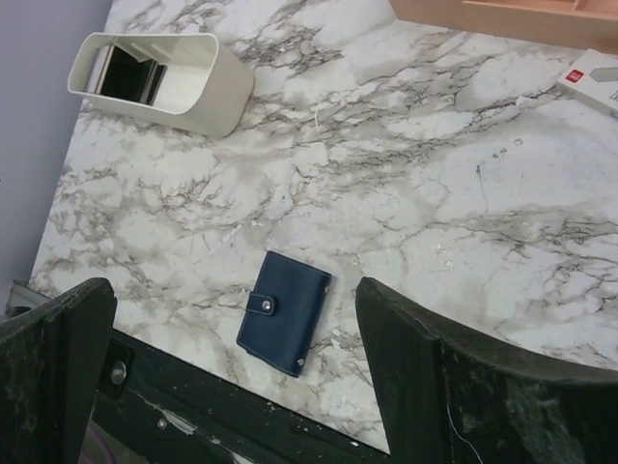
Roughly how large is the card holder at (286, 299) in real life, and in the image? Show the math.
Actual size ≈ 10.3 cm
Edge pixels: (265, 362), (299, 262)
Size in pixels = √((299 − 265)² + (362 − 262)²) = 106 px
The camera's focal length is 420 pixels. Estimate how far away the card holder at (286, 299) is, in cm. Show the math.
Distance = focal length × actual size / size in pixels = 420 × 10.3 / 106 = 40.8 cm
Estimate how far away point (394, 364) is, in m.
0.111
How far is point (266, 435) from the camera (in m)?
0.413
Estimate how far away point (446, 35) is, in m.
0.395
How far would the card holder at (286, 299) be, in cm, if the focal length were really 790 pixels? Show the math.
Distance = focal length × actual size / size in pixels = 790 × 10.3 / 106 = 76.8 cm
